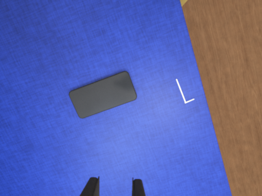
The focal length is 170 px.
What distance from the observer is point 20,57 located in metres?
0.360

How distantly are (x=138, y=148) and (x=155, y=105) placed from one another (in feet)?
0.379

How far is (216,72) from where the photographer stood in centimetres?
129.3

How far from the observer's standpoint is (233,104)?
1.347 meters

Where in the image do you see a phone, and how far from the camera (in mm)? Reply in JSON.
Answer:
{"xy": [103, 94], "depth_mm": 368}

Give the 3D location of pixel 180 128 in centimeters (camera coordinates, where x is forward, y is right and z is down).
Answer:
(39.3, 11.7, 7.3)

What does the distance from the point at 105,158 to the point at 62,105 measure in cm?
16.6

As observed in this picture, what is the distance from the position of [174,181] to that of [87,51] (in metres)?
0.379

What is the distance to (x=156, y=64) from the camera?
0.362 meters

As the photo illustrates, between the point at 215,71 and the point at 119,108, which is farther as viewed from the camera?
the point at 215,71

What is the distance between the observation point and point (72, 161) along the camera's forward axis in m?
0.413

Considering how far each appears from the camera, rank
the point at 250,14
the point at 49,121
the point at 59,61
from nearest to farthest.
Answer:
the point at 59,61, the point at 49,121, the point at 250,14

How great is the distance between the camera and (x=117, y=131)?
0.396 meters

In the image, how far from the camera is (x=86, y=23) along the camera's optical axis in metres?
0.345

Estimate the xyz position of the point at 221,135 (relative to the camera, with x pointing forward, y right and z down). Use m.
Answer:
(1.403, 0.760, 0.312)

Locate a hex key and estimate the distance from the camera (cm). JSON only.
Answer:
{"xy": [181, 93], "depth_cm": 37.2}

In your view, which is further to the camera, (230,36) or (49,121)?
(230,36)

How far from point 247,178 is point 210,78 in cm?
99.2

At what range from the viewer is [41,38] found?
352 millimetres
